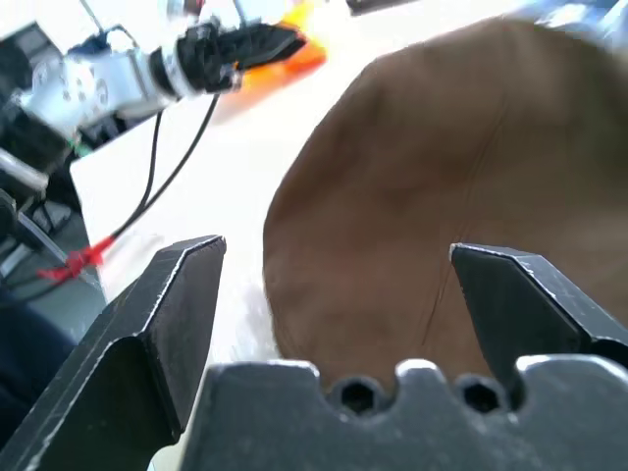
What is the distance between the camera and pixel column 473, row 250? 3.6 in
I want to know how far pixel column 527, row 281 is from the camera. 2.8 in
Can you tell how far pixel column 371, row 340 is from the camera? 7.2 in
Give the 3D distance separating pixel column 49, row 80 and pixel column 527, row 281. 15.1 in
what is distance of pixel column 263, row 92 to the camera 22.8 in
